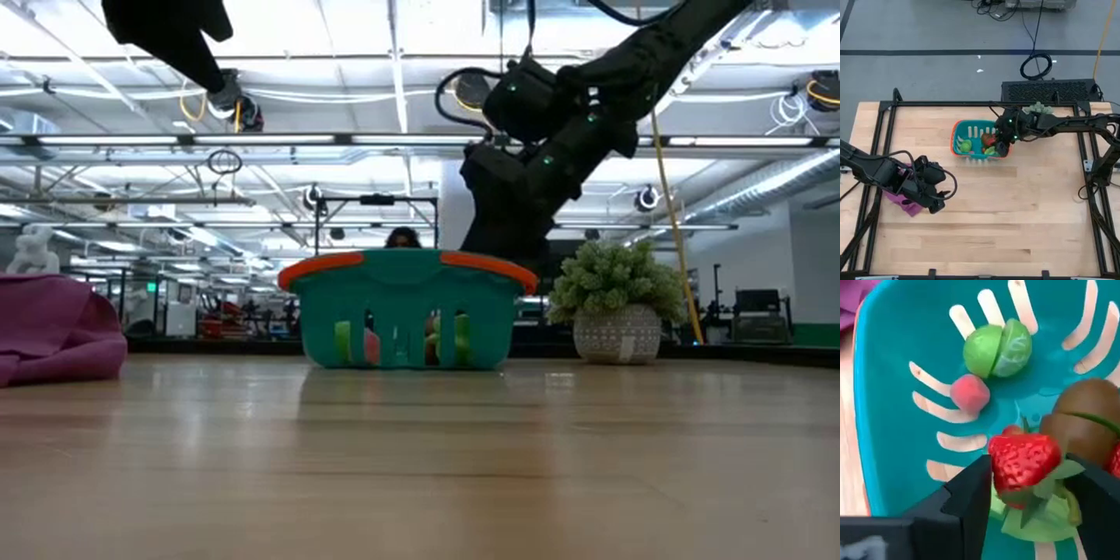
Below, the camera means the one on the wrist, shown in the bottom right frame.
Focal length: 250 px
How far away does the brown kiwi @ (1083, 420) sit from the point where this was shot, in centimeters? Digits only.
14
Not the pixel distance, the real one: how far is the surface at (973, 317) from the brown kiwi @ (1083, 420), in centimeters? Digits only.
13
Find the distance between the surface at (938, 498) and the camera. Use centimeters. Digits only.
7
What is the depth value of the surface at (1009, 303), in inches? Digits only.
8
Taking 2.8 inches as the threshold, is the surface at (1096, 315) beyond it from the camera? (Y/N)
Y
